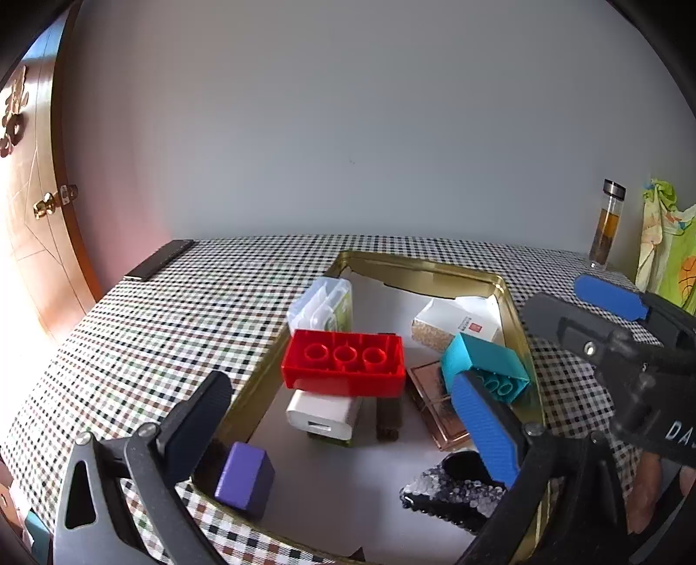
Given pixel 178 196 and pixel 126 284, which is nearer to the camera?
pixel 126 284

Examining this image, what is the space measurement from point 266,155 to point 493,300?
0.445 metres

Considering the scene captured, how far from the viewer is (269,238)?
0.492 metres

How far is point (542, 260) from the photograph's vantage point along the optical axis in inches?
16.53

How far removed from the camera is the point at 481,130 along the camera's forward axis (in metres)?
0.364

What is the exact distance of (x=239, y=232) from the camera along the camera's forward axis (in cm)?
52.5

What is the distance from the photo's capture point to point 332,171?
445 millimetres

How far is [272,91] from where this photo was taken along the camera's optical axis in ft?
1.182

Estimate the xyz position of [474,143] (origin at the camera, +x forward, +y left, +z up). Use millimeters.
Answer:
(381, -244, 280)

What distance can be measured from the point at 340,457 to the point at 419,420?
0.213 ft

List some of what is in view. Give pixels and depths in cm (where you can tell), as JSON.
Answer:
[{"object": "red brick", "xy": [344, 360], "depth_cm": 14.2}, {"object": "purple block", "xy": [245, 478], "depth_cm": 10.7}, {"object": "clear box", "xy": [322, 304]}, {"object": "wooden door", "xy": [39, 209]}, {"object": "green cloth", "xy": [665, 243]}, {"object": "gold tin tray", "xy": [435, 265], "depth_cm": 28.9}]

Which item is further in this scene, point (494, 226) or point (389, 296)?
point (494, 226)

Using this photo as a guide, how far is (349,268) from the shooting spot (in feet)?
1.043

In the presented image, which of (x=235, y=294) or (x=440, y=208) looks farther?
(x=440, y=208)

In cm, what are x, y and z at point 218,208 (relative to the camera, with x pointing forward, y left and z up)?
(49.8, 25.8, 18.6)

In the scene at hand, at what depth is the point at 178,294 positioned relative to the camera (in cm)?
33.5

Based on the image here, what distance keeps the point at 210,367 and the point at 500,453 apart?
0.244 meters

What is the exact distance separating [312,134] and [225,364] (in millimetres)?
399
